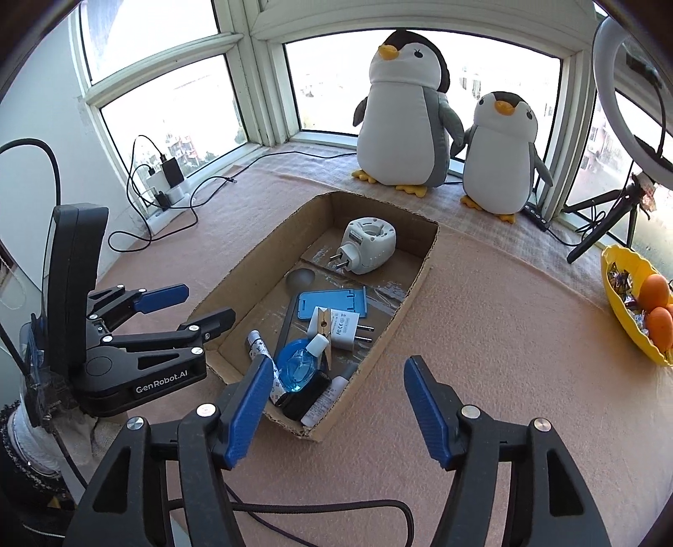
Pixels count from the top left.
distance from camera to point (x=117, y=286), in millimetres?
174 millimetres
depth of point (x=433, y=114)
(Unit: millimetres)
323 millimetres
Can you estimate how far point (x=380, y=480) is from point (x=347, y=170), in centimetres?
53.0 centimetres
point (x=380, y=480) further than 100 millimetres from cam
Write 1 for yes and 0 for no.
1
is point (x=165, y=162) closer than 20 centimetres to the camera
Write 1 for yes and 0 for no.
0
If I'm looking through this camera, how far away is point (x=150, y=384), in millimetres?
105 millimetres
